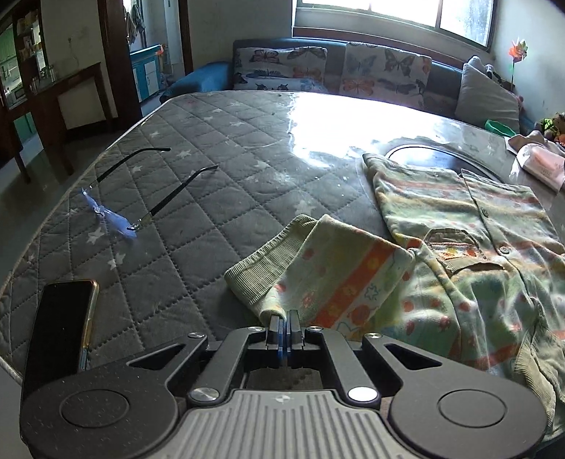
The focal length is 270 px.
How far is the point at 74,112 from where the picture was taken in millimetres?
2036

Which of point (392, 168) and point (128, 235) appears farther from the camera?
point (392, 168)

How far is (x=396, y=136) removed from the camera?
17.59 inches

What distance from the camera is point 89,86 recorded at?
187.7 centimetres

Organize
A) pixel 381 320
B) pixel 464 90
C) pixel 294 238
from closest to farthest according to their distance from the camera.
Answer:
pixel 381 320
pixel 294 238
pixel 464 90

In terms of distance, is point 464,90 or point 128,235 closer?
point 128,235

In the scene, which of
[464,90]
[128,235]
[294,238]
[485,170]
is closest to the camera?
[294,238]

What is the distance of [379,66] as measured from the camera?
1534 millimetres

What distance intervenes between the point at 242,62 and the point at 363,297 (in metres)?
1.927

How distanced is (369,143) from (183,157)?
0.293 m

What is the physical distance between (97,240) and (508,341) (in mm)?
422

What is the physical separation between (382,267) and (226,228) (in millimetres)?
159

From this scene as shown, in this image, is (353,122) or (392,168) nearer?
(392,168)

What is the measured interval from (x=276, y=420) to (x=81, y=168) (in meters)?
2.530

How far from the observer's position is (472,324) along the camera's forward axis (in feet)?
0.531

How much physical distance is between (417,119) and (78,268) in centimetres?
67.8

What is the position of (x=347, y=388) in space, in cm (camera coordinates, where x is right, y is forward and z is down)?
(1.7, 5.9, 4.0)

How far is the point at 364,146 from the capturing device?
1.333 feet

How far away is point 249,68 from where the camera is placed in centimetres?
162.0

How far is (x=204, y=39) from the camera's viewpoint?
167.7cm

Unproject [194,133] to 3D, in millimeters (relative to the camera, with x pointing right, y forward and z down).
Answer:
(-152, 437, -170)

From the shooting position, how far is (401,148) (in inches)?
16.44

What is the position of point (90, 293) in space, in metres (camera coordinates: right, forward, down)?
(-0.173, 0.194, 0.054)
